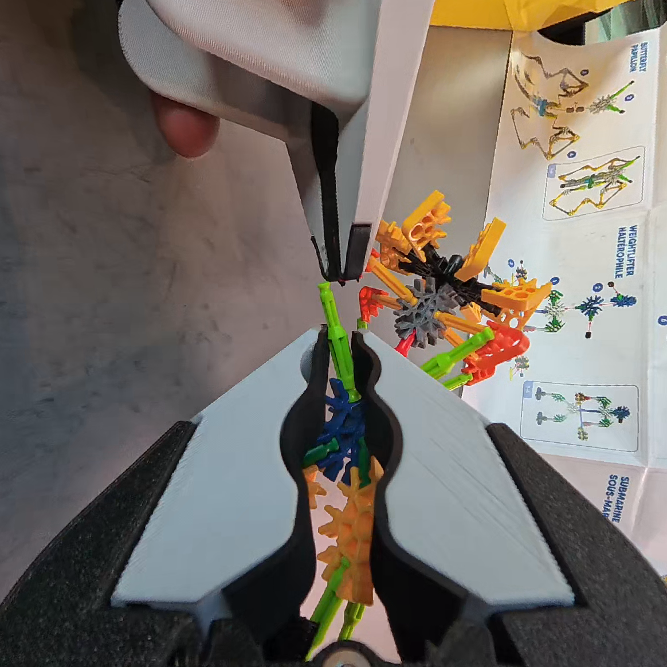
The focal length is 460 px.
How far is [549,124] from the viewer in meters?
0.418

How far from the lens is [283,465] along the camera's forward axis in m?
0.084

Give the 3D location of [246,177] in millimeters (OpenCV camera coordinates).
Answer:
(-32, -57, 181)

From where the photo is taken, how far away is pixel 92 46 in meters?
0.142

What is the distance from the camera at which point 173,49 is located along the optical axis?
12.1 centimetres

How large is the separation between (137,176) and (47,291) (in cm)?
4.6

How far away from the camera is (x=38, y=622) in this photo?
58mm

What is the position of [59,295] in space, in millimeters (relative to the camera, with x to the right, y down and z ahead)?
(-74, -9, 129)

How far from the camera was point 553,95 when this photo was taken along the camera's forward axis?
16.80 inches

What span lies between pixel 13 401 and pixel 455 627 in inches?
4.60

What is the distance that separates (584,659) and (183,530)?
0.059 meters

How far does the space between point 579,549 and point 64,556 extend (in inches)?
3.07

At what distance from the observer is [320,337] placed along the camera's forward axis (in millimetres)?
129

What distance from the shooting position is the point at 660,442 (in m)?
0.291

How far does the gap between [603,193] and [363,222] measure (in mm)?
331

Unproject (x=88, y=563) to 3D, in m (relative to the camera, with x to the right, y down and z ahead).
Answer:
(-0.036, 0.034, 0.066)

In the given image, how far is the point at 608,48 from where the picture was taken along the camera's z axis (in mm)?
429
